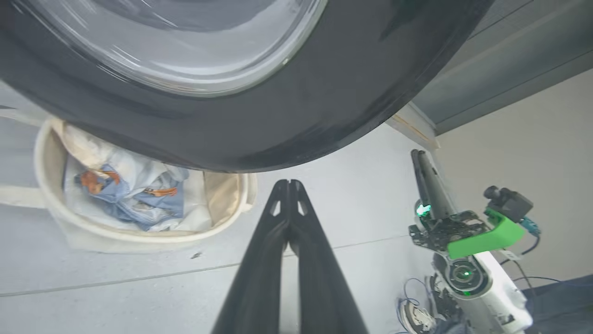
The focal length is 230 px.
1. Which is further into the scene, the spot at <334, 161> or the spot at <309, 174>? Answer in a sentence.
It's the spot at <334, 161>.
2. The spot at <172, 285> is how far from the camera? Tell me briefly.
Roughly 511 millimeters.
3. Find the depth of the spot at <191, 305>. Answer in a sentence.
That's 521 millimeters.
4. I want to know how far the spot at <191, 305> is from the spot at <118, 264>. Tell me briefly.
Straight line: 184 millimeters.
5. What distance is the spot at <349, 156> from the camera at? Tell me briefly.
1347 millimeters, roughly.
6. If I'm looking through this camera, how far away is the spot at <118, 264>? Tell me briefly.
460 millimeters.
